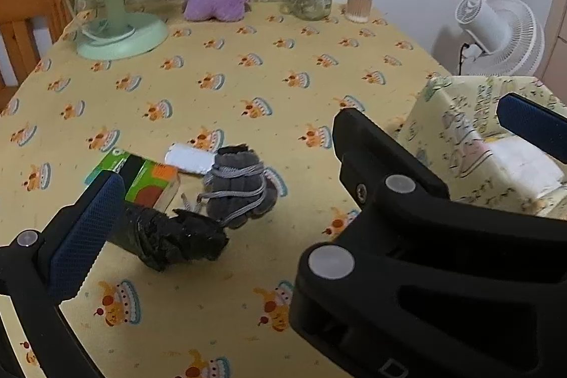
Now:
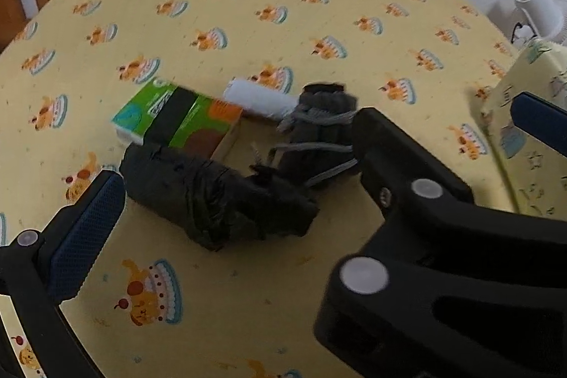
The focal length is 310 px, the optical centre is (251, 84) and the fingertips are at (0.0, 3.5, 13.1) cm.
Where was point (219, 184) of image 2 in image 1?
[153, 223]
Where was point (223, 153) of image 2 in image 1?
[165, 203]
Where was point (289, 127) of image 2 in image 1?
[209, 181]
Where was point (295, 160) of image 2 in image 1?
[215, 204]
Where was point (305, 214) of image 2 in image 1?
[215, 242]
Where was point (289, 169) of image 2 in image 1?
[212, 211]
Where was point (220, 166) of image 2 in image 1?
[155, 210]
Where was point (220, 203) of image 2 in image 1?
[155, 236]
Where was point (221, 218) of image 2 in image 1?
[158, 246]
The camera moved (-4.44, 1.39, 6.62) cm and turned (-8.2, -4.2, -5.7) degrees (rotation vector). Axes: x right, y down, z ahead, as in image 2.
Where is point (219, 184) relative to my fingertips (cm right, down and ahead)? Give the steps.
Match in image 1: (153, 223)
Lens distortion: too large to triangulate
Depth ≈ 13.3 cm
Right of the camera ≈ -1.4 cm
Down from the camera ≈ 4.5 cm
Offset = (right, down, depth) - fingertips = (-1.4, 4.5, 13.3) - (0.0, 3.5, 13.1) = (-1.4, 1.0, 0.2) cm
Between the fingers? maybe
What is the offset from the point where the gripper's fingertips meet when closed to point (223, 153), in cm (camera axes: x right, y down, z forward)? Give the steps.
Match in image 1: (165, 203)
Lens distortion: too large to triangulate
Depth ≈ 19.4 cm
Right of the camera = (x - centre x) × depth / focal length = (223 - 251) × 19.4 / 310 = -1.8 cm
Down from the camera = (y - centre y) × depth / focal length = (153 - 84) × 19.4 / 310 = 4.3 cm
Offset = (right, down, depth) - fingertips = (-1.8, 4.3, 19.4) - (0.0, 3.5, 13.1) = (-1.8, 0.8, 6.3) cm
Between the fingers? no
